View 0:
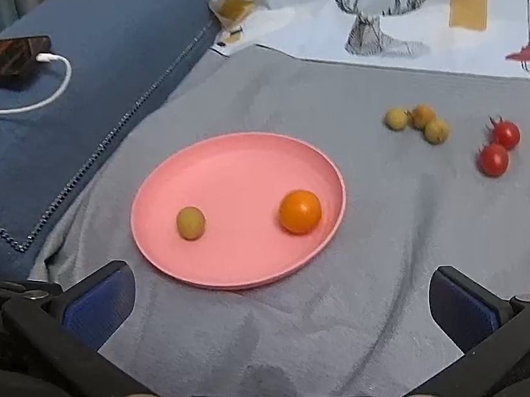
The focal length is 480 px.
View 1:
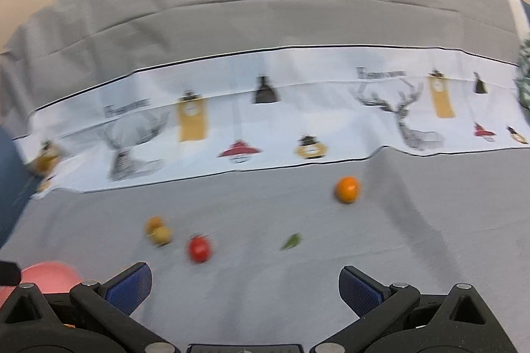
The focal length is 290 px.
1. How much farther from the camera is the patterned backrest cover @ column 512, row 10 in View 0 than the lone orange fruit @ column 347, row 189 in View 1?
10.0 in
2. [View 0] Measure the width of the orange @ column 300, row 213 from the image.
~1.6 in
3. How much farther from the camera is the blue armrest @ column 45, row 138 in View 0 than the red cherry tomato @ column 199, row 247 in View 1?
2.3 in
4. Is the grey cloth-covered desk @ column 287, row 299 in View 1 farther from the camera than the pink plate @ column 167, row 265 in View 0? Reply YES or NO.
NO
